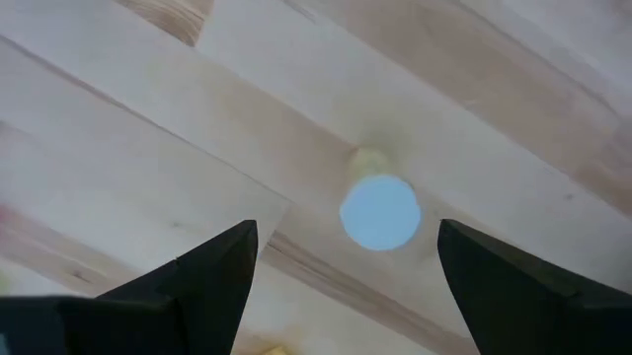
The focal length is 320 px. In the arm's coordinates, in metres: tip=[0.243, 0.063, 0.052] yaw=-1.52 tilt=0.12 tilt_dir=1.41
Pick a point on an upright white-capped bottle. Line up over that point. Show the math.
Upright white-capped bottle: pixel (380, 209)
Spot straight below the gripper: (351, 232)
Error right in the image ~ 0.009 m
Error up in the image ~ 0.009 m
Image right, in the arm's axes = (cos(yaw), sin(yaw)) = (cos(-1.52), sin(-1.52)) = (0.051, -0.999)
Image up, in the arm's axes = (-sin(yaw), cos(yaw)) = (0.999, 0.051)
Move = error right * image right + error up * image up = 0.009 * (0.051, -0.999) + 0.009 * (0.999, 0.051) = (0.009, -0.009) m
Target = tip + move = (0.243, 0.063) + (0.009, -0.009) = (0.252, 0.054) m
Length of the move = sqrt(0.009**2 + (-0.009)**2) = 0.013 m
Lined up before the move (within 0.02 m)? 0.013 < 0.02, so yes
